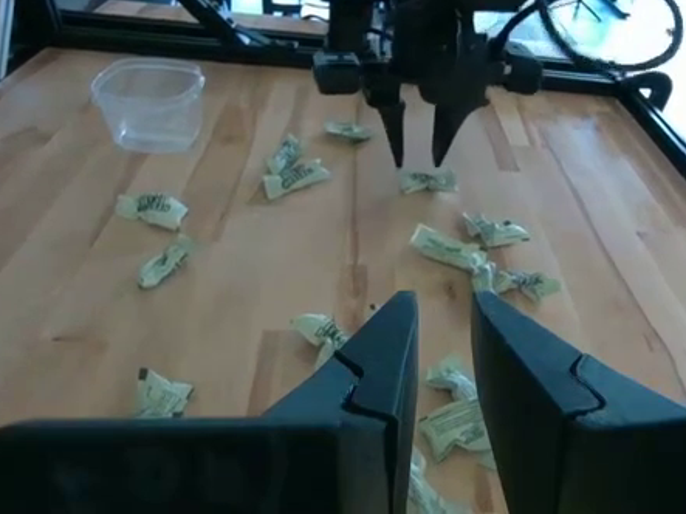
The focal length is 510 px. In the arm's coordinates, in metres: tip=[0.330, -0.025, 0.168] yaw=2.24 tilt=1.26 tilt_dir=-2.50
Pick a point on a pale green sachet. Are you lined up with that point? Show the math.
Pale green sachet: pixel (157, 209)
Going straight down, the gripper lands: below the picture
Error right in the picture ≈ -0.188 m
Error up in the picture ≈ 0.236 m
Picture right, in the arm's axes = (cos(yaw), sin(yaw)) = (cos(2.24), sin(2.24)) = (-0.620, 0.784)
Picture up, in the arm's axes = (-sin(yaw), cos(yaw)) = (-0.784, -0.620)
Move = error right × picture right + error up × picture up = -0.188 × (-0.620, 0.784) + 0.236 × (-0.784, -0.620) = (-0.068, -0.294) m
New position = tip + move = (0.330, -0.025) + (-0.068, -0.294) = (0.262, -0.319) m
Distance to move = √((-0.068)² + (-0.294)²) = 0.302 m
Lined up (within 0.02 m)? 0.302 ≥ 0.02, so no
